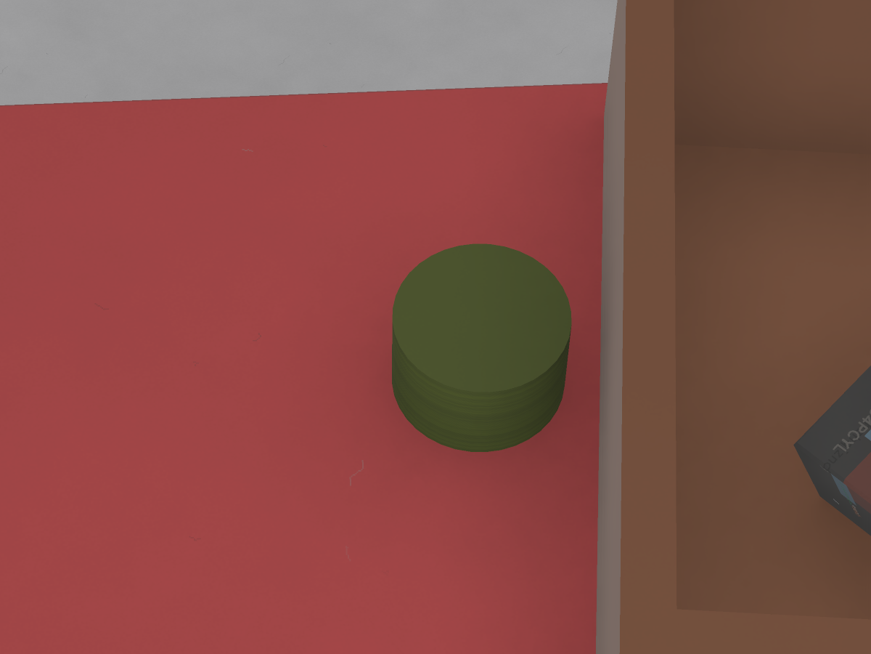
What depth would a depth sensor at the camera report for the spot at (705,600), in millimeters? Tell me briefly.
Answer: It's roughly 601 millimetres from the lens.
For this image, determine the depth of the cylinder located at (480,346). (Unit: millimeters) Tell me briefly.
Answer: Looks like 611 millimetres.
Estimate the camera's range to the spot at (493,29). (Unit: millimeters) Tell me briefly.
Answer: The depth is 1218 millimetres.
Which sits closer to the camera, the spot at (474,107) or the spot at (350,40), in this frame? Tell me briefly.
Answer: It's the spot at (474,107).
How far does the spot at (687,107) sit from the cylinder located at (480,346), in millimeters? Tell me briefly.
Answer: 99 millimetres
